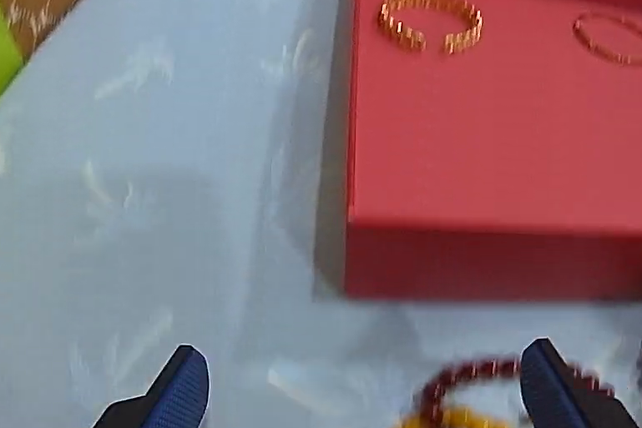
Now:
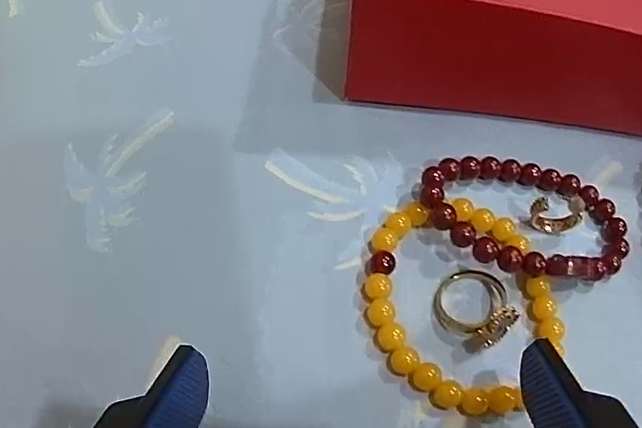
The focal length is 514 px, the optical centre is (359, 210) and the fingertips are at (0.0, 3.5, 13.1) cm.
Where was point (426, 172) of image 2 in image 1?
[425, 388]
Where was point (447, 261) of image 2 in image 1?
out of view
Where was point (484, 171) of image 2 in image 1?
[483, 374]
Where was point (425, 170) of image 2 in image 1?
[424, 386]
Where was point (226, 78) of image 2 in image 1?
[222, 271]
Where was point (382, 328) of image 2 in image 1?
out of view
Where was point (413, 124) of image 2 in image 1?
[412, 322]
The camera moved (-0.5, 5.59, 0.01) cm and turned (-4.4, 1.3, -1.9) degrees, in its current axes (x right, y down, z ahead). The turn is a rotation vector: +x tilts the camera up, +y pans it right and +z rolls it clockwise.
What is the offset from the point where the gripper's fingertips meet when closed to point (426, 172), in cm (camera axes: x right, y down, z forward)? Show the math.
In image 1: (425, 388)
Lens distortion: small
Without the rotation = (425, 388) rotated by (4.4, -1.3, 1.9) degrees = (407, 346)
Disparity in y = 346 - 172 = 174 px
Pixels from centre = 346 - 210 = 136 px
Depth = (focal length × move down - pixels from centre × move ahead) / disparity = (514 × 5.59 - 136 × 0.01) / 174 = (2873.26 - 1.36) / 174 = 2871.9 / 174 = 16.5 cm
Right of the camera = (x - centre x) × depth / focal length = (426 - 359) × 16.5 / 514 = 2.2 cm
Down from the camera = (y - centre y) × depth / focal length = (172 - 210) × 16.5 / 514 = -1.2 cm
From the fingertips = (right, down, depth) - fingertips = (2.2, -1.2, 16.5) - (0.0, 3.5, 13.1) = (2.2, -4.7, 3.4) cm
Between the fingers? no
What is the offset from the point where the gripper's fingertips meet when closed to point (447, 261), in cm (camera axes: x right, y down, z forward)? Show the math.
In image 1: out of view, so can't triangulate
Depth by eye ≈ 15.2 cm
Right of the camera = (x - centre x) × depth / focal length = (447 - 359) × 15.2 / 514 = 2.6 cm
Down from the camera = (y - centre y) × depth / focal length = (261 - 210) × 15.2 / 514 = 1.5 cm
From the fingertips = (right, down, depth) - fingertips = (2.6, 1.5, 15.2) - (0.0, 3.5, 13.1) = (2.6, -2.0, 2.1) cm
Between the fingers? no
